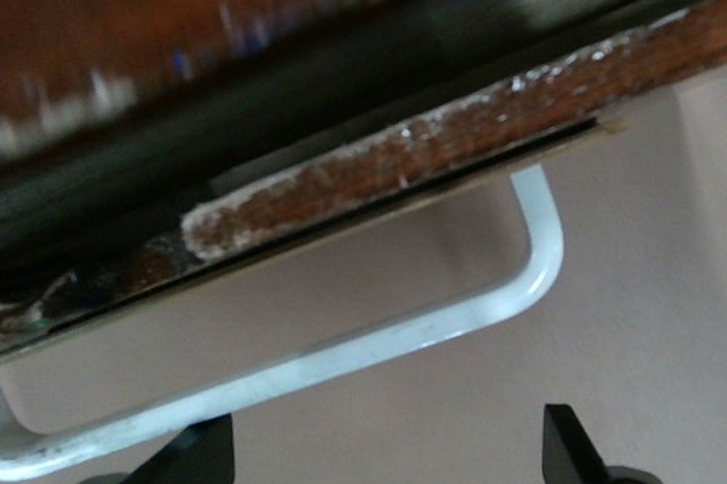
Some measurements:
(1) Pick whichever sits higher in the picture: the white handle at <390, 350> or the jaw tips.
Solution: In the picture, the white handle at <390, 350> appears higher than the jaw tips.
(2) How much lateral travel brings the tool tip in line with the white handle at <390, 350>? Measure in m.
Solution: Around 0.002 metres to the right.
